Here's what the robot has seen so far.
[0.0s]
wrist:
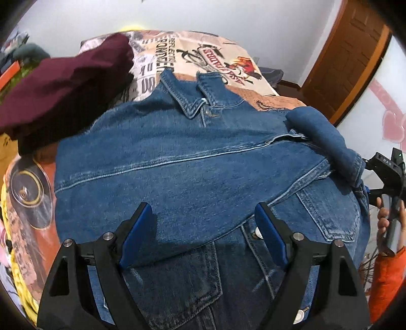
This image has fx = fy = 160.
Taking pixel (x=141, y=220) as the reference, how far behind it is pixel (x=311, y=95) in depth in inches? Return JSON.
{"answer_in": 58.3}
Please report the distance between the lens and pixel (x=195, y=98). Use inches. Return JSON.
{"answer_in": 9.7}
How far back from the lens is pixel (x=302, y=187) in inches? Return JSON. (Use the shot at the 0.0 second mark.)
{"answer_in": 6.3}
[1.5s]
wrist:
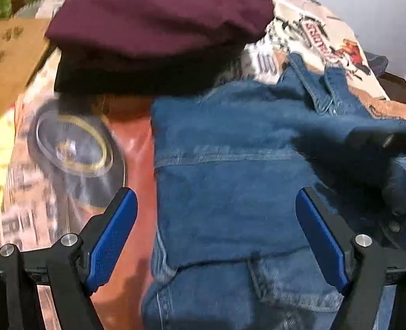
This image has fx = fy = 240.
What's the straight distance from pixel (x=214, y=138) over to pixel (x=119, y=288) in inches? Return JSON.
{"answer_in": 7.2}
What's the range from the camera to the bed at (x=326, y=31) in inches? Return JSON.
{"answer_in": 23.4}
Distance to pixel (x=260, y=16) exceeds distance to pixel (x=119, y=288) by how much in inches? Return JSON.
{"answer_in": 2.2}
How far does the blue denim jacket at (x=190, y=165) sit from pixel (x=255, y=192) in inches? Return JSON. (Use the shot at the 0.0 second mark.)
{"answer_in": 3.1}
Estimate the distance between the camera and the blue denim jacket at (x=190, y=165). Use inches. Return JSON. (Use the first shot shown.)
{"answer_in": 7.2}
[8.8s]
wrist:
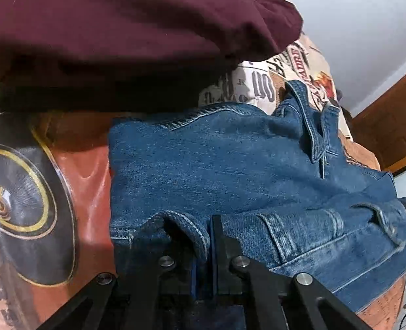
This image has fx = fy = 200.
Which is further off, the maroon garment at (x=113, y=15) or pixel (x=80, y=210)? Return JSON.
{"answer": "pixel (x=80, y=210)"}
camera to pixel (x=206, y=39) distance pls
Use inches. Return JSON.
{"answer_in": 4.4}
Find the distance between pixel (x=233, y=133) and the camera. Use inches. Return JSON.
{"answer_in": 7.7}
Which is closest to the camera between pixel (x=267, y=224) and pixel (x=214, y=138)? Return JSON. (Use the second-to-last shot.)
{"answer": "pixel (x=267, y=224)"}
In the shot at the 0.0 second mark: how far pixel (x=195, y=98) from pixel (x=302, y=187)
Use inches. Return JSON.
{"answer_in": 8.3}
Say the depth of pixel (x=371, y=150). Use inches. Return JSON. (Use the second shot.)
{"answer_in": 6.8}
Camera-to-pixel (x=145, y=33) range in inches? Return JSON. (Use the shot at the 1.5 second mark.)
{"answer_in": 8.7}
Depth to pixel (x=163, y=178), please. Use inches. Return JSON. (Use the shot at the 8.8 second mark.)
{"answer_in": 5.6}
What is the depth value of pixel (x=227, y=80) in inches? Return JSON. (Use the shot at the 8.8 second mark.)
{"answer_in": 10.1}
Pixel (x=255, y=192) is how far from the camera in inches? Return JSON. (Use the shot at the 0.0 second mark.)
{"answer_in": 6.3}
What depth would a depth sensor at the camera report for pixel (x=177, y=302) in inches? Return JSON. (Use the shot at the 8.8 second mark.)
{"answer_in": 2.5}
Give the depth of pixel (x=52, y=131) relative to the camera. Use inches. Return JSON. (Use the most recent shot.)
{"answer_in": 5.7}
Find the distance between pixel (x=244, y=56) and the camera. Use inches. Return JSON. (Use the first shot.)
{"answer_in": 22.7}
